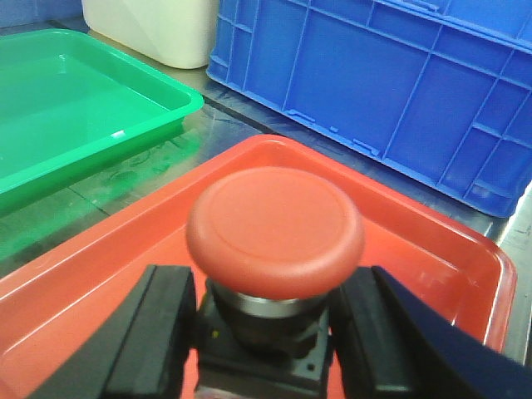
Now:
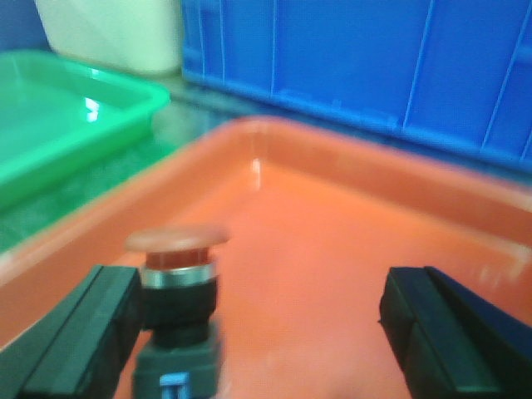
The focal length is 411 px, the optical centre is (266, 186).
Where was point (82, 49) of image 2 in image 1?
[118, 33]
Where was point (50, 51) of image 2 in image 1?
[83, 26]
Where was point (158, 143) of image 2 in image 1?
[189, 138]
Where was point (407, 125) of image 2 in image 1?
[386, 157]
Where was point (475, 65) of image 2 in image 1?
[443, 124]
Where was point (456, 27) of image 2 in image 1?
[435, 94]
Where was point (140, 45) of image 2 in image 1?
[175, 43]
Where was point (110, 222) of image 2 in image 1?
[172, 205]
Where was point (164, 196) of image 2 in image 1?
[205, 189]
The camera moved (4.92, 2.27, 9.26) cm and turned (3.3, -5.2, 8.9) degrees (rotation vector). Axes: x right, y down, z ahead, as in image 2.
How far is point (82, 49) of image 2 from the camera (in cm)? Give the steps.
In image 1: (118, 33)
Lens distortion: small
With the camera's turn undone = (118, 33) rotated by (-3.3, 5.2, -8.9) degrees = (142, 84)
Disparity in x = 142 - 82 = 60 px
Pixels from centre = 142 - 266 = -124 px
Depth = (focal length * move right - pixels from centre * move ahead) / disparity = (411 * 4.92 - (-124) * 9.26) / 60 = (2022.12 - (-1148.24)) / 60 = 3170.36 / 60 = 52.8 cm
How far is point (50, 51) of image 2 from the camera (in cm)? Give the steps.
In image 1: (83, 26)
Lens distortion: small
With the camera's turn undone = (83, 26) rotated by (-3.3, 5.2, -8.9) degrees = (110, 83)
Disparity in x = 110 - 50 = 60 px
Pixels from centre = 110 - 266 = -156 px
Depth = (focal length * move right - pixels from centre * move ahead) / disparity = (411 * 4.92 - (-156) * 9.26) / 60 = (2022.12 - (-1444.56)) / 60 = 3466.68 / 60 = 57.8 cm
